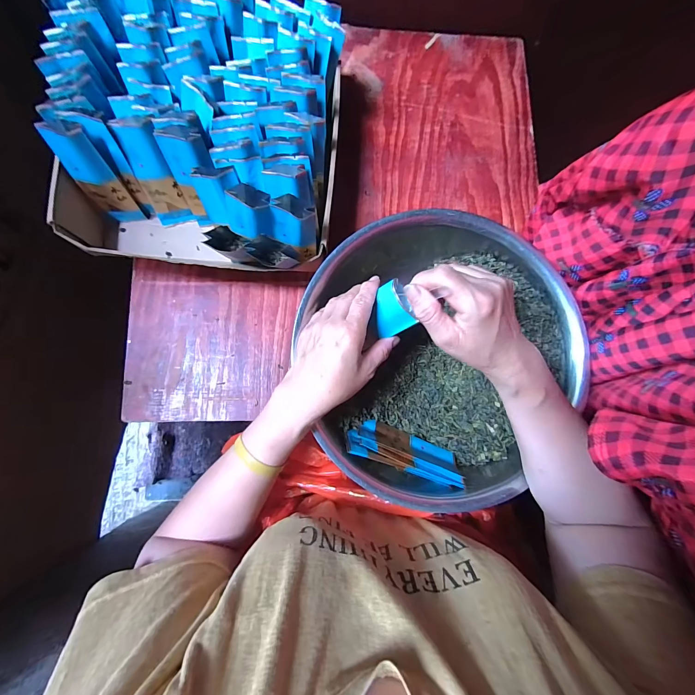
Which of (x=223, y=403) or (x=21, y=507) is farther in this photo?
(x=21, y=507)

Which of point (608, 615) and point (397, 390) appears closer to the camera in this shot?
point (608, 615)

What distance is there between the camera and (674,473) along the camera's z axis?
225 millimetres

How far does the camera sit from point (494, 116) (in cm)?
52.3

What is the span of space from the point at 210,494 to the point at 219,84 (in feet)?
1.510

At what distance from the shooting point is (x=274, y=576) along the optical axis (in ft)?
0.777

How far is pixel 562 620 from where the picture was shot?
228mm

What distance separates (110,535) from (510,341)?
0.858 metres

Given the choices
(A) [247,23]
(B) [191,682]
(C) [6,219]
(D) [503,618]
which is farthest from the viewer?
(C) [6,219]

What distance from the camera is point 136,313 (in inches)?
17.30

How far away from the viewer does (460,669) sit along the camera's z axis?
0.213 m

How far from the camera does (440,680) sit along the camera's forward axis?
0.652 feet

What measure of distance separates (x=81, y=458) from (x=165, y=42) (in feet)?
2.199

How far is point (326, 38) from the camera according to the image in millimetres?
391

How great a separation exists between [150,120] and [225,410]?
35.0 cm

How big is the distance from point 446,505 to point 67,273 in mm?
703

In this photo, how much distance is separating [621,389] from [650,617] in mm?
214

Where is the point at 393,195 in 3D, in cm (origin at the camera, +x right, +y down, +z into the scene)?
(7.1, -23.4, 49.5)

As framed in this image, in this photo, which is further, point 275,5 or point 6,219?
point 6,219

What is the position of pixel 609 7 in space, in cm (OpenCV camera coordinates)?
(36.0, -46.7, 44.2)

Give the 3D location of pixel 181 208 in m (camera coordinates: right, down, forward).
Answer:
(-0.227, -0.189, 0.439)

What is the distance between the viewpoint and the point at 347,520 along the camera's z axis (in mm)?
364

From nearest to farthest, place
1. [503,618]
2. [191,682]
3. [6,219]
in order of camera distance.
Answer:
[191,682] < [503,618] < [6,219]
